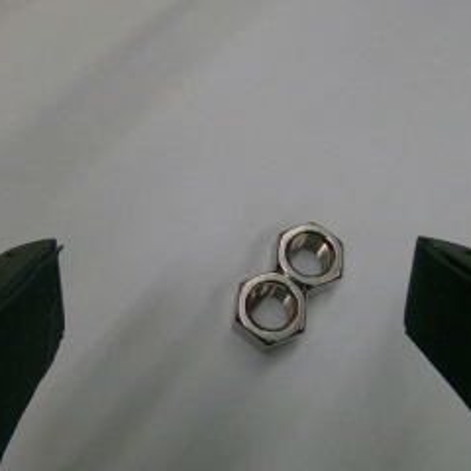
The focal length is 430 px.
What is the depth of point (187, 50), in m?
0.183
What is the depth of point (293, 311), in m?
0.131
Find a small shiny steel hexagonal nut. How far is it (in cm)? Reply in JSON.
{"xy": [269, 285], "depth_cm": 13.4}
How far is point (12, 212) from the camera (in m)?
0.152
